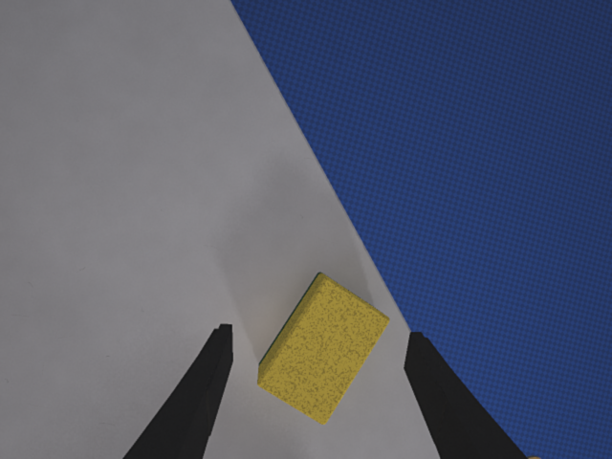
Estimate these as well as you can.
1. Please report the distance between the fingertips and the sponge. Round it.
4 inches.
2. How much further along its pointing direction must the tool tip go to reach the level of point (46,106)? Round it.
6 inches.
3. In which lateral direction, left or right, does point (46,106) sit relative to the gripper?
Left.
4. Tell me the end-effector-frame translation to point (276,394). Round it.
Left by 1 inch, down by 4 inches and forward by 3 inches.
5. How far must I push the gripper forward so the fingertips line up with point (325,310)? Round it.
4 inches.
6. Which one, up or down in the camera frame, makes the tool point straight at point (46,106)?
Up.
